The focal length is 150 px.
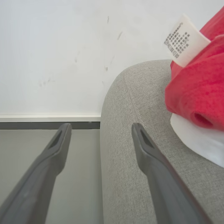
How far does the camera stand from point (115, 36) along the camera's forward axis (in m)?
0.423

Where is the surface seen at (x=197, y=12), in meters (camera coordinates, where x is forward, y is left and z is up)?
(0.403, -0.221, 0.257)

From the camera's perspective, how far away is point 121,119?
22.8cm

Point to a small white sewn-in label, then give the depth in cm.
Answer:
(182, 41), 12.3 cm

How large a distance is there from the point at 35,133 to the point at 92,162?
25.9cm

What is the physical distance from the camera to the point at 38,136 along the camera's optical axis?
56.1 centimetres

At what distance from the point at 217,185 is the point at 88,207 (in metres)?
0.377

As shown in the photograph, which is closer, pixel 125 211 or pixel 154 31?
pixel 125 211

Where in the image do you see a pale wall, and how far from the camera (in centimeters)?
(1, 46), 41.2 centimeters

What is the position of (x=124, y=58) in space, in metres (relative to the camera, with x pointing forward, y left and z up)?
(0.459, -0.036, 0.158)

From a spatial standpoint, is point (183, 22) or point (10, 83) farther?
point (10, 83)

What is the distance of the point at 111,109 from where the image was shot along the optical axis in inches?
11.06

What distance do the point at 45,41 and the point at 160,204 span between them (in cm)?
46.8

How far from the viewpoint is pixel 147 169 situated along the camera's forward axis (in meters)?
0.081

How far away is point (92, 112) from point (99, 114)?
0.025 meters

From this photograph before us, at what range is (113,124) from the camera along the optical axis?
24.8 centimetres

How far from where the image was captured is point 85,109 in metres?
0.554

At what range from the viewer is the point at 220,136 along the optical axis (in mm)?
108

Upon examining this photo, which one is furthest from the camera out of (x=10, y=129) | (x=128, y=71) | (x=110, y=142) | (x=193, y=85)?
(x=10, y=129)
